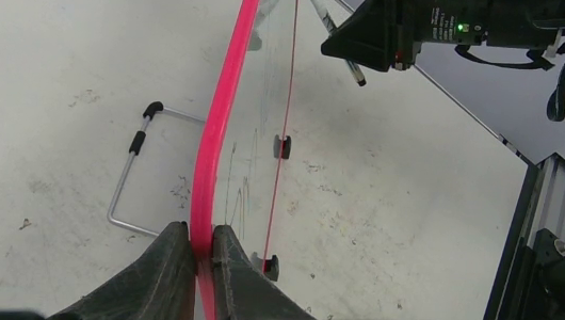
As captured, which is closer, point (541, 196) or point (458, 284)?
point (458, 284)

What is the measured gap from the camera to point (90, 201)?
40.2 centimetres

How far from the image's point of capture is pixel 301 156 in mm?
572

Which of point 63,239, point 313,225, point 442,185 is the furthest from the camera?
point 442,185

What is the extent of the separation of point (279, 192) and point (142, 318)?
45.3cm

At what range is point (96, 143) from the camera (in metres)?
0.439

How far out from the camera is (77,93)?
1.510 feet

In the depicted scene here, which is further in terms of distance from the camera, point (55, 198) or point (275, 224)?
point (275, 224)

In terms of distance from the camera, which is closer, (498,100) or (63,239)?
(63,239)

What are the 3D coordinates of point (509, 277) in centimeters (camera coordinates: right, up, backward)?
(29.1, -15.4, -63.5)

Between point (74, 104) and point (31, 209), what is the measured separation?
0.421 feet

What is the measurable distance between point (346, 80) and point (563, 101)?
1.079 ft

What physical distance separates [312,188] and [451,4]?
0.237 metres

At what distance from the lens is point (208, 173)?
0.409 ft

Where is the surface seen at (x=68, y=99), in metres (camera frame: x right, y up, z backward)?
(-0.219, 0.062, -0.451)

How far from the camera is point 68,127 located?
43.3cm

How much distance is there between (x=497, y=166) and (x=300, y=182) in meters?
0.390

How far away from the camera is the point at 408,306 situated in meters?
0.522

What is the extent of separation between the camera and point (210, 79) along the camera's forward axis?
570 mm

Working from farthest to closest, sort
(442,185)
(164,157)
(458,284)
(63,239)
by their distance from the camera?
(442,185) > (458,284) > (164,157) > (63,239)

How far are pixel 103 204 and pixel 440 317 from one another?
390 mm

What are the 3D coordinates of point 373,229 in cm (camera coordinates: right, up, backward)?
(10.6, -8.3, -56.3)

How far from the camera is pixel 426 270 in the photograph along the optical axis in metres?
0.569
